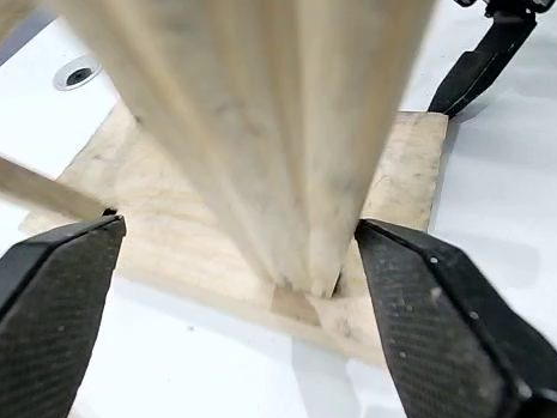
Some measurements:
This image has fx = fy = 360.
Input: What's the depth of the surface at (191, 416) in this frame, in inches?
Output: roughly 7 inches
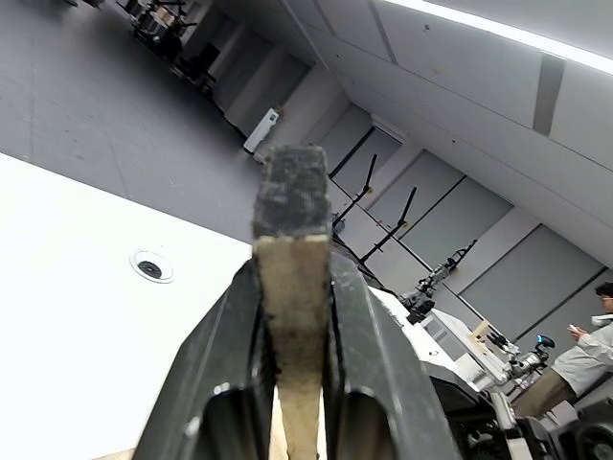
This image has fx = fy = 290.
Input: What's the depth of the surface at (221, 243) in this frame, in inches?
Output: roughly 21 inches
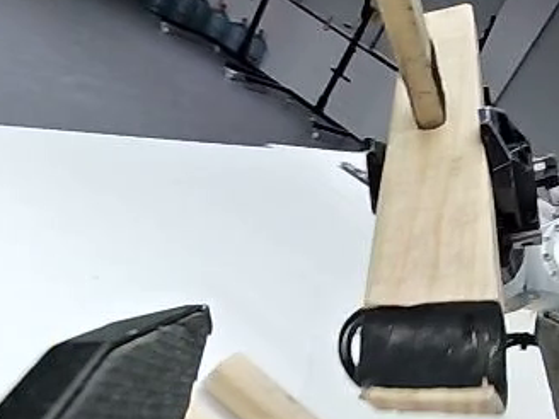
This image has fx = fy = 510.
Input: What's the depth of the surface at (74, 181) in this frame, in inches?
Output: roughly 22 inches
